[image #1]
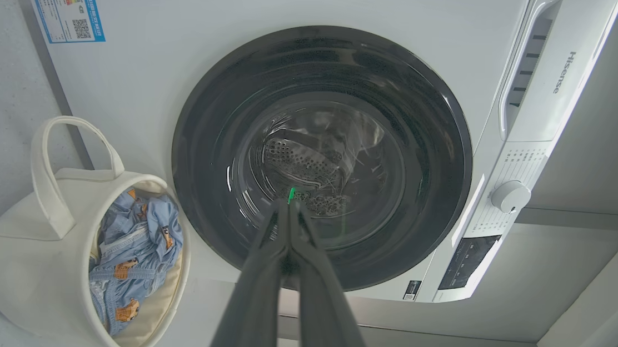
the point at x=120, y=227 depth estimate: 40 centimeters
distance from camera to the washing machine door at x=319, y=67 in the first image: 38 centimeters
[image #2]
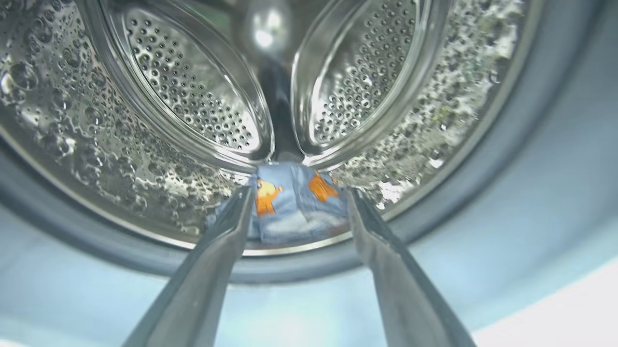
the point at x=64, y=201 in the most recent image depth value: 16 centimeters
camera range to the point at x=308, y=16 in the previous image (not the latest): 36 centimeters
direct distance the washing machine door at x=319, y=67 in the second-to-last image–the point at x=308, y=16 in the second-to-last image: 7 centimeters
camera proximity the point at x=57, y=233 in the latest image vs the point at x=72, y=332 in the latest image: the point at x=72, y=332 in the latest image
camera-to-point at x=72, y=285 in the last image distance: 14 centimeters
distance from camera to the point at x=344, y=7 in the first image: 36 centimeters
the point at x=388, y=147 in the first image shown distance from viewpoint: 47 centimeters
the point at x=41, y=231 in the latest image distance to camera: 14 centimeters
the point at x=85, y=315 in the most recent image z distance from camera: 13 centimeters
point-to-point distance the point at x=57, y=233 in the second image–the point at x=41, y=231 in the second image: 1 centimeter
